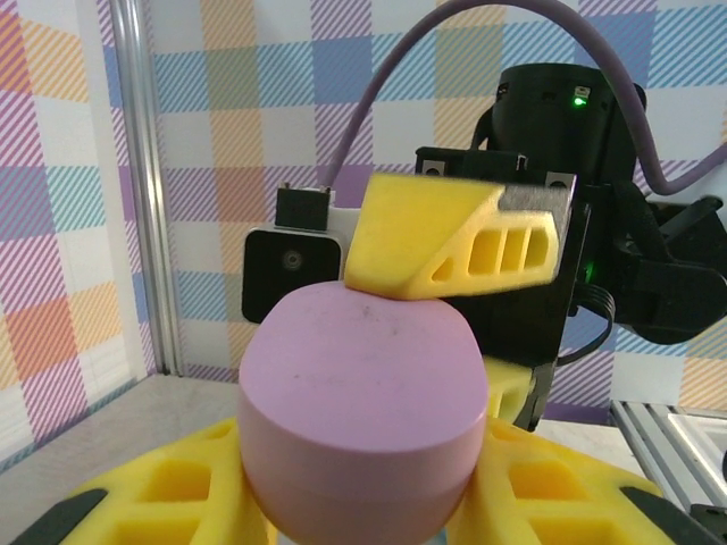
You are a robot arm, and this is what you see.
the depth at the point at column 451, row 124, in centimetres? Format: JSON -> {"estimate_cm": 62.2}
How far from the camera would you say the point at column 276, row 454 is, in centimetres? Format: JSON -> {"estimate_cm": 6.1}
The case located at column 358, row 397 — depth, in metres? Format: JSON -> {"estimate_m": 0.063}
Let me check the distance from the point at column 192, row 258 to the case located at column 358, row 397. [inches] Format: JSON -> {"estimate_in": 30.2}
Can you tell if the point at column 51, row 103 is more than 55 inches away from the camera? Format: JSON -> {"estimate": false}
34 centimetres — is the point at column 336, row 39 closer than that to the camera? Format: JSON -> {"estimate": false}
